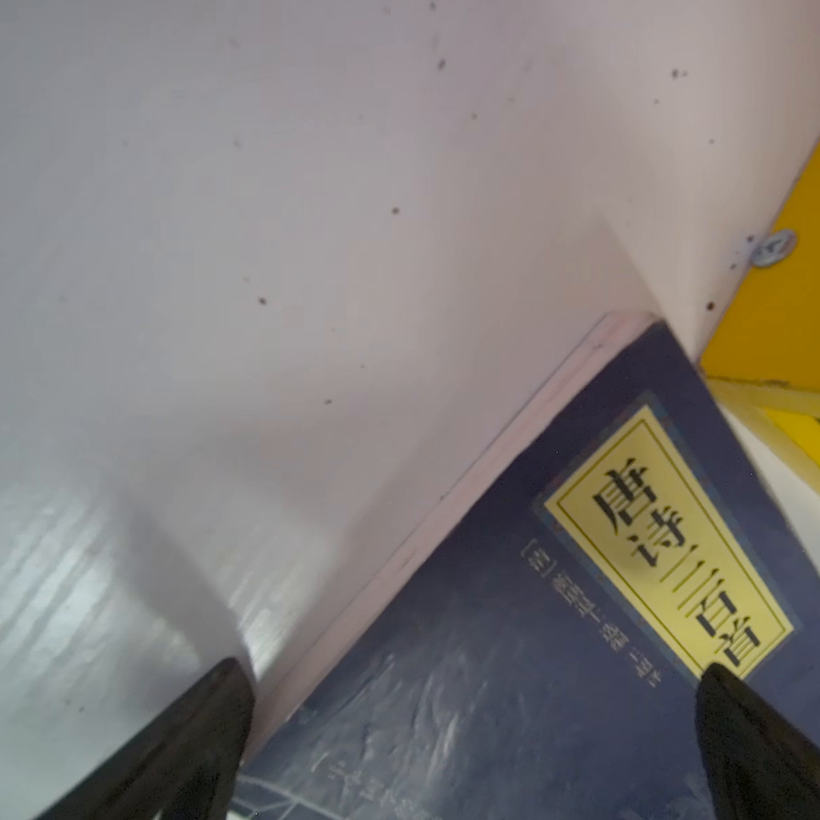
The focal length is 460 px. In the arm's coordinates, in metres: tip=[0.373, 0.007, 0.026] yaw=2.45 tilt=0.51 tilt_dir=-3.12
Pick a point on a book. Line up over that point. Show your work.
Book: at (608, 565)
Where the gripper would land: (460, 659)
Gap right in the image ≈ 0.037 m
Gap up in the image ≈ 0.015 m
Image right, in the arm's axes = (cos(yaw), sin(yaw)) = (cos(2.45), sin(2.45)) = (-0.770, 0.638)
Image up, in the arm's axes = (-sin(yaw), cos(yaw)) = (-0.638, -0.770)
Move = gap right × image right + gap up × image up = 0.037 × (-0.770, 0.638) + 0.015 × (-0.638, -0.770) = (-0.038, 0.012) m
New position = tip + move = (0.373, 0.007) + (-0.038, 0.012) = (0.335, 0.019) m
Distance to move = √((-0.038)² + 0.012²) = 0.040 m
Lined up to begin with (within 0.02 m)? 0.040 ≥ 0.02, so no
